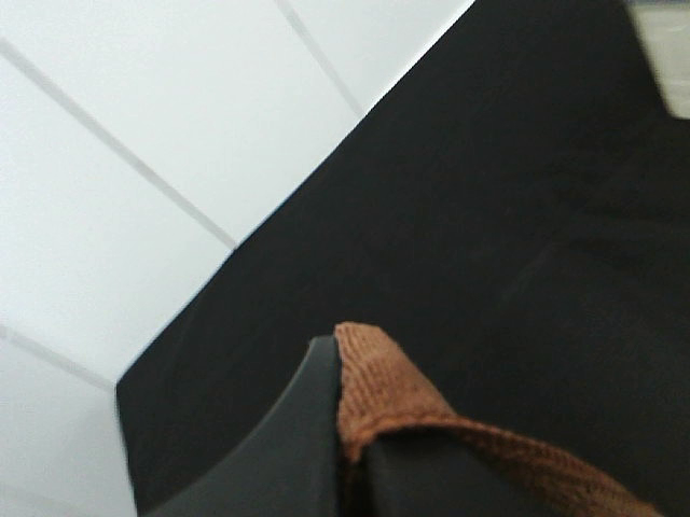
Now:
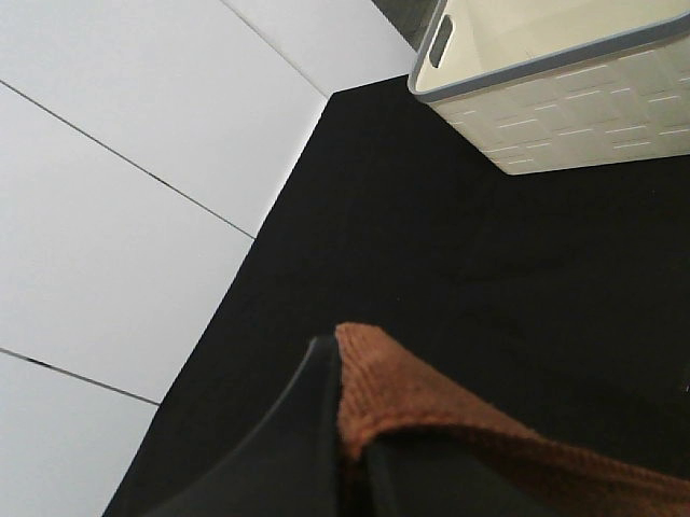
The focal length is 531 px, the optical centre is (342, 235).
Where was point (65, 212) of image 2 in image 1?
[196, 37]
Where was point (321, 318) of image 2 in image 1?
[415, 216]
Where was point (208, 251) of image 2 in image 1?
[314, 120]
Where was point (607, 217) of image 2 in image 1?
out of view
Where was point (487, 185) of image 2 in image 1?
[645, 122]
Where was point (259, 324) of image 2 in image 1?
[348, 203]
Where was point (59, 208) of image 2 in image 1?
[193, 31]
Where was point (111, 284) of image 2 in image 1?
[220, 123]
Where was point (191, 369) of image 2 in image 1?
[269, 227]
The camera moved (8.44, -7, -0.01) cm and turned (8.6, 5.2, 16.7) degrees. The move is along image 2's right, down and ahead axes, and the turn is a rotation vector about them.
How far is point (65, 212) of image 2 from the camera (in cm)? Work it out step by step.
Same point in image 1: (196, 37)
Lens distortion: small
Without the rotation = (196, 37) rotated by (-8.6, -5.2, -16.7) degrees = (110, 174)
Shift in x = 110 - 65 = 45 px
Pixels from centre = 110 - 342 = -232 px
Depth = (focal length * move right - pixels from centre * move ahead) / shift = (531 * 8.44 - (-232) * (-0.01)) / 45 = (4481.64 - 2.32) / 45 = 4479.32 / 45 = 99.5 cm
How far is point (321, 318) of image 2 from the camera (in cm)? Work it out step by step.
Same point in image 1: (415, 216)
Lens distortion: small
Without the rotation = (415, 216) rotated by (-8.6, -5.2, -16.7) degrees = (370, 282)
Shift in x = 370 - 321 = 49 px
Pixels from centre = 370 - 342 = 28 px
Depth = (focal length * move right - pixels from centre * move ahead) / shift = (531 * 8.44 - 28 * (-0.01)) / 49 = (4481.64 - (-0.28)) / 49 = 4481.92 / 49 = 91.5 cm
